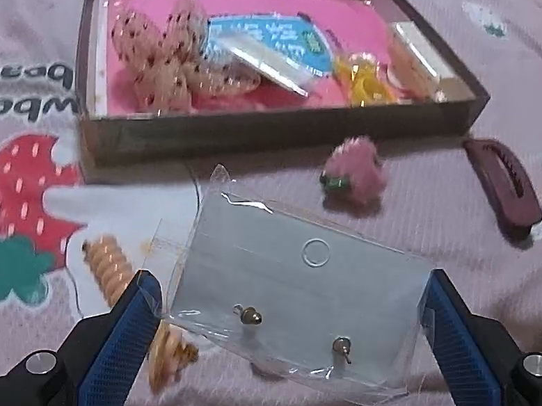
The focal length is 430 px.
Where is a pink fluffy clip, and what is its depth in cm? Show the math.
Position in the image: (351, 172)
Opposite edges: (345, 198), (370, 139)
Size in pixels = sqrt((370 - 345)^2 + (198 - 139)^2) = 64 px
Real size ≈ 3.7 cm
Depth = focal length * real size / size in pixels = 430 * 3.7 / 64 = 24.9 cm
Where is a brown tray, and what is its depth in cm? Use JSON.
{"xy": [112, 138], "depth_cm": 22.6}
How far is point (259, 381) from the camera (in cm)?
17.8
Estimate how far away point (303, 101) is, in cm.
31.2
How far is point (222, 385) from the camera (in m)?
0.17
